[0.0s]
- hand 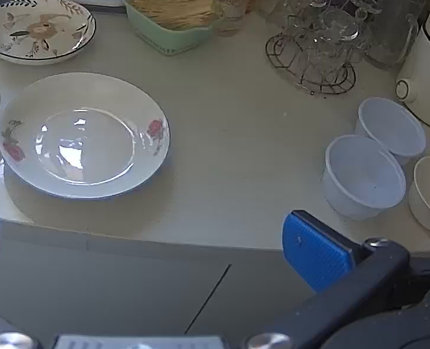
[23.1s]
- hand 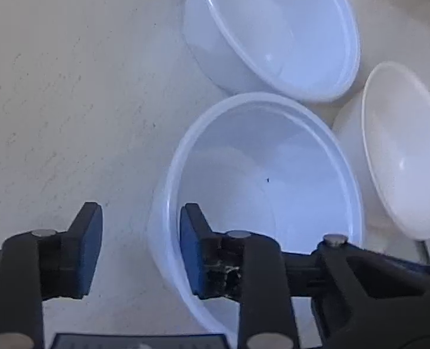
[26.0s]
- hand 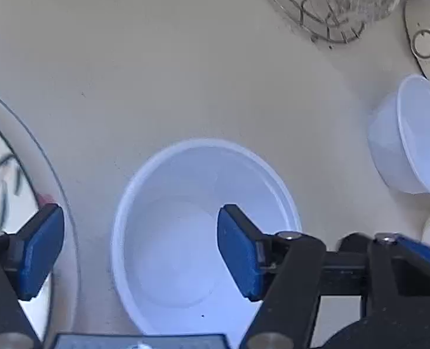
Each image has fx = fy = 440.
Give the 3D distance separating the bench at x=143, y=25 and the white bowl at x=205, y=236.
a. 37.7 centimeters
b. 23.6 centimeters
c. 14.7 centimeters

c

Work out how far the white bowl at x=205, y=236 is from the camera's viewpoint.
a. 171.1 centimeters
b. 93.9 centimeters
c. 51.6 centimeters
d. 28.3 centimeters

d

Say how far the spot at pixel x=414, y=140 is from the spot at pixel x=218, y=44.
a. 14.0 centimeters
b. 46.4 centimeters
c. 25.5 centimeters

c

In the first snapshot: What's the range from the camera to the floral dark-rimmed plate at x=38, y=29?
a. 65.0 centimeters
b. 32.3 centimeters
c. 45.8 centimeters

a

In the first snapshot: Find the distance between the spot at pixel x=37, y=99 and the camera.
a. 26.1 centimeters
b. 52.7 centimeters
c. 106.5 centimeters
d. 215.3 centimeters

b

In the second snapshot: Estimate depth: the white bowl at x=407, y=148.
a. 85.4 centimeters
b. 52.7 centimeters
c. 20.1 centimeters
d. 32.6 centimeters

d

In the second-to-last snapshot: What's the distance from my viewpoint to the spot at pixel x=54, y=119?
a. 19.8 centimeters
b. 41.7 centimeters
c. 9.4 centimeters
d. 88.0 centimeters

a

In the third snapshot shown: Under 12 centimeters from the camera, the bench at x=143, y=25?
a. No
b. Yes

a

